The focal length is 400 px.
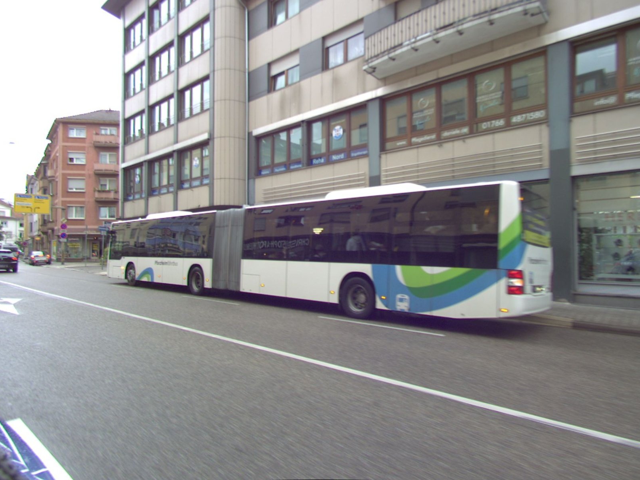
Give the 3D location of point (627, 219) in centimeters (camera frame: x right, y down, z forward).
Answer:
(775, -50, 997)

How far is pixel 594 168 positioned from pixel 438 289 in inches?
240

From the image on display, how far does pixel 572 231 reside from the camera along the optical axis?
10.7 meters

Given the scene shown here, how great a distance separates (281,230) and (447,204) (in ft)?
25.0

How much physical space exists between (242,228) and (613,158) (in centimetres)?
1000

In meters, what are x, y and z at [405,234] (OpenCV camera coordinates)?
(1.79, -0.12, 8.31)

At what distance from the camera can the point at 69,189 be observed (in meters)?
48.1

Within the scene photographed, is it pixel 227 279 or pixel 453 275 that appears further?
pixel 227 279

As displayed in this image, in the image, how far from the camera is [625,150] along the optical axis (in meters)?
9.71

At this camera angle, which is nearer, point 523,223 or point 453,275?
point 523,223

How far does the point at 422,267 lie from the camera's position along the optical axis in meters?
7.82

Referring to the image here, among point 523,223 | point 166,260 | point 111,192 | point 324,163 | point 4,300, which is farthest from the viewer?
point 111,192

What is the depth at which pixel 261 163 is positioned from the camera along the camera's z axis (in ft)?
63.9

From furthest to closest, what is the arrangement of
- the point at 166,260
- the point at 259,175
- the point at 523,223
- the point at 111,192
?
the point at 111,192
the point at 259,175
the point at 166,260
the point at 523,223

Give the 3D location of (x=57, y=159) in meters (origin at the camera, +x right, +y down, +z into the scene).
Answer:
(-32.80, -9.74, 50.04)

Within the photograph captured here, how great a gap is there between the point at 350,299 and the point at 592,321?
4.98 meters

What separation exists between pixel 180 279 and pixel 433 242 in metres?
9.49

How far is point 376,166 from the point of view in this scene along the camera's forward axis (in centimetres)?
1456

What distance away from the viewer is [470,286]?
7133 mm

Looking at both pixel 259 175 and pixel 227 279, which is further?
pixel 259 175

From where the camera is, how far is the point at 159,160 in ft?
78.6

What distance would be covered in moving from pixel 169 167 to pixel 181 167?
1421 millimetres

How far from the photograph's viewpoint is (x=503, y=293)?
6.74 metres
